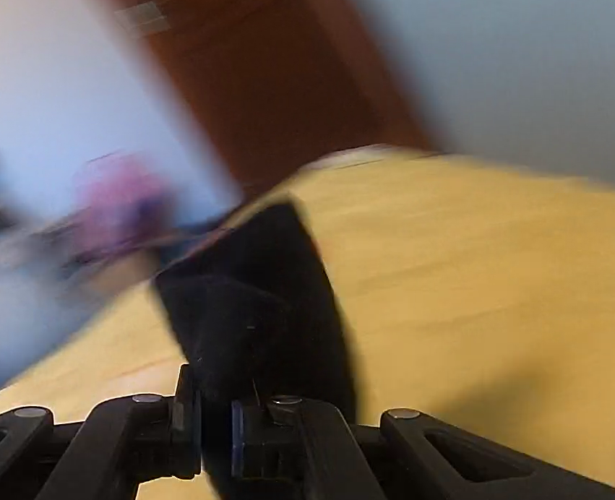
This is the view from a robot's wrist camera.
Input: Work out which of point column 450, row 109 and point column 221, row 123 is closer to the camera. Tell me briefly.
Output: Point column 450, row 109 is closer to the camera.
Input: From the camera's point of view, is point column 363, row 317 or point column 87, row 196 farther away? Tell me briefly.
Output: It would be point column 87, row 196.
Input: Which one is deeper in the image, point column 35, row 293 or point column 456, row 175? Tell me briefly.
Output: Point column 35, row 293 is the more distant one.
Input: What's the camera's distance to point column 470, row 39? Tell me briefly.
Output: It's about 895mm away.
